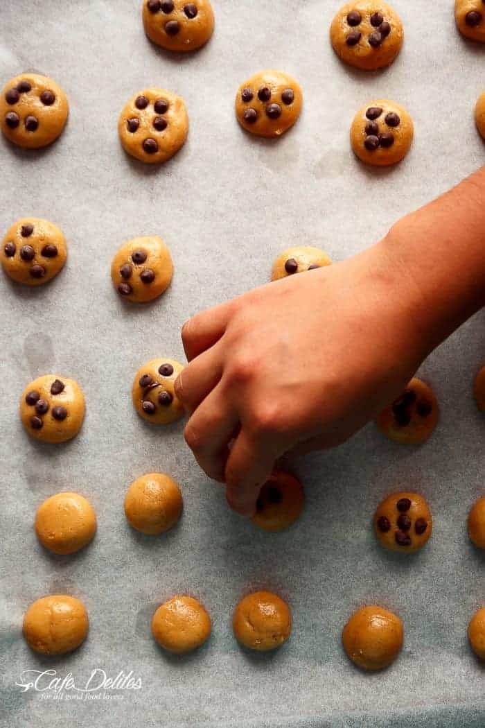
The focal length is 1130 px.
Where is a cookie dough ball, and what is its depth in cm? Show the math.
Position in the image: (153, 125)
Edge pixels: (141, 161), (165, 91)
Size in pixels = √((165 - 141)² + (161 - 91)²) = 74 px
Actual size ≈ 3.2 cm
Distance from the camera = focal length × actual size / size in pixels = 1130 × 3.2 / 74 = 48.9 cm
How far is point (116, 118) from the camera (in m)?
0.495
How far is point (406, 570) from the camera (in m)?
0.471
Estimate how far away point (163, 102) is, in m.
0.486
